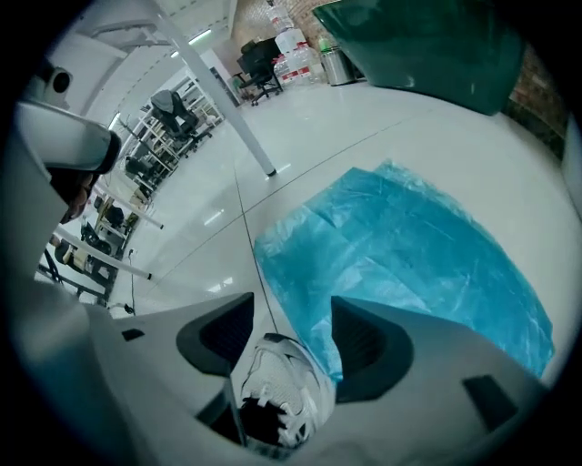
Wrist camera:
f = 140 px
Relative to the camera, the bag seen at column 410, row 245 sits at a depth of 15.8 cm.
Relative to the camera, point column 361, row 257 sits at a depth of 18.3 cm.
Relative to the camera, point column 308, row 143 sits at a depth of 41.1 cm.
Relative to the camera, point column 336, row 132 sits at a depth of 38.7 cm.
Relative to the camera, point column 353, row 264 sits at a depth of 18.3 cm.
Relative to the camera, point column 389, row 123 sits at a depth of 32.0 cm.
The depth gap between point column 384, row 244 and the farther point column 285, row 183 is 17.1 cm.
